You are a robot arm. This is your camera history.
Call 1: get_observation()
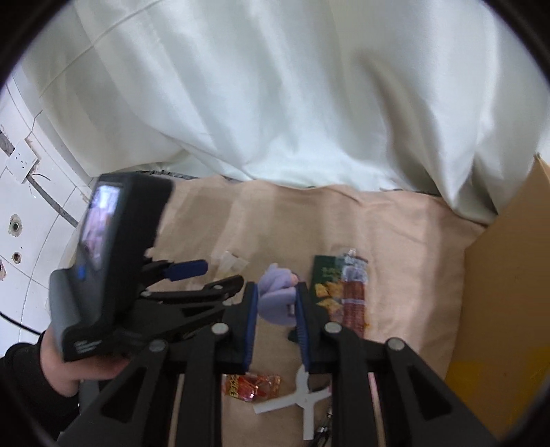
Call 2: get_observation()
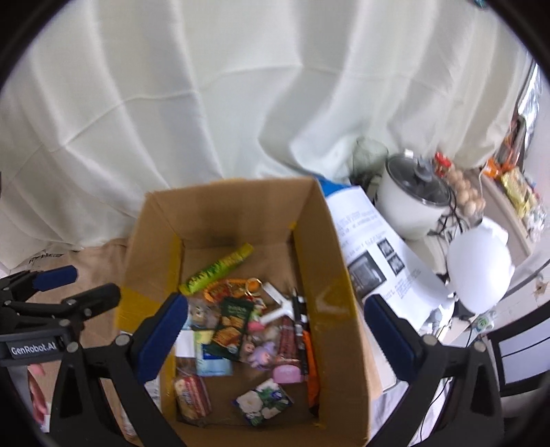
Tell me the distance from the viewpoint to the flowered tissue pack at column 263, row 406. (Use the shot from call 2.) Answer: 8.7 inches.
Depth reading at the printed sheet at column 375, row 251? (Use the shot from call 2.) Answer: 12.6 inches.
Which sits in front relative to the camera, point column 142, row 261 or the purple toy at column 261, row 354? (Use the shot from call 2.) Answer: Point column 142, row 261.
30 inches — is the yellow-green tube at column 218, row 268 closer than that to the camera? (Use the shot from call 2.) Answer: Yes.
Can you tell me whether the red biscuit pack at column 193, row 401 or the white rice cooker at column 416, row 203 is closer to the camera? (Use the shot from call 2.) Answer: The red biscuit pack.
